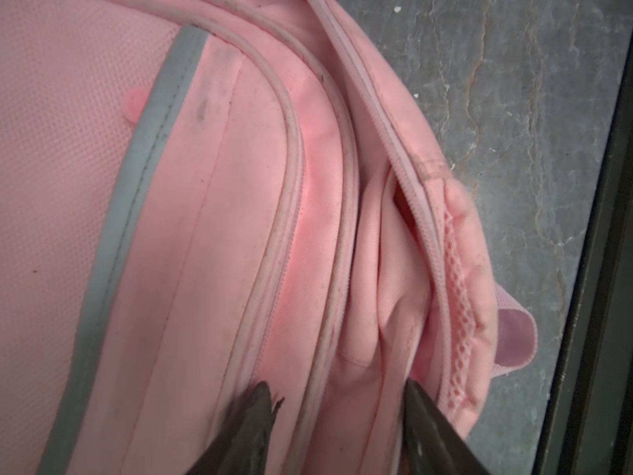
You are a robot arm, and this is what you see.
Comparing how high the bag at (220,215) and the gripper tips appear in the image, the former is higher.
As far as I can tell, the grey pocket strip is 99 mm from the camera.
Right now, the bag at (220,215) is 73 mm from the gripper tips.
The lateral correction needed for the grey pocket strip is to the left.
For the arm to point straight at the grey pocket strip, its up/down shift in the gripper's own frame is 97 mm up.
